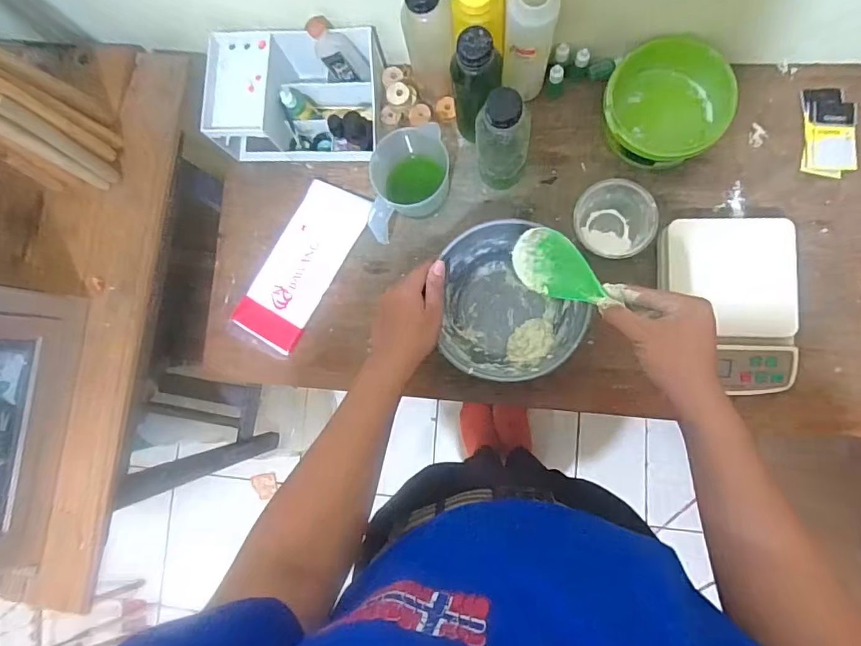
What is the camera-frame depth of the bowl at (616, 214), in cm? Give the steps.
Edges: (573, 218), (659, 218)
Actual span parallel to the image plane ≈ 11.6 cm
Span in pixels = 659 - 573 = 86 px
Focal length ≈ 500 px
Distance from the camera = focal length * actual span / span in pixels = 500 * 11.6 / 86 = 67.4 cm
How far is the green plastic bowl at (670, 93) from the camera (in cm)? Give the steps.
Edges: (602, 101), (738, 101)
Actual span parallel to the image plane ≈ 18.2 cm
Span in pixels = 738 - 602 = 136 px
Distance from the camera = focal length * actual span / span in pixels = 500 * 18.2 / 136 = 66.9 cm
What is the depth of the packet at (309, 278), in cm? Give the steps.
Edges: (345, 190), (258, 338)
Actual span parallel to the image plane ≈ 25.4 cm
Span in pixels = sqrt((345 - 258)^2 + (338 - 190)^2) = 172 px
Distance from the camera = focal length * actual span / span in pixels = 500 * 25.4 / 172 = 73.8 cm
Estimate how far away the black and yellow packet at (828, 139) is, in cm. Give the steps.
Edges: (830, 88), (829, 178)
Actual span parallel to the image plane ≈ 12.0 cm
Span in pixels = sqrt((830 - 829)^2 + (178 - 88)^2) = 90 px
Distance from the camera = focal length * actual span / span in pixels = 500 * 12.0 / 90 = 66.7 cm
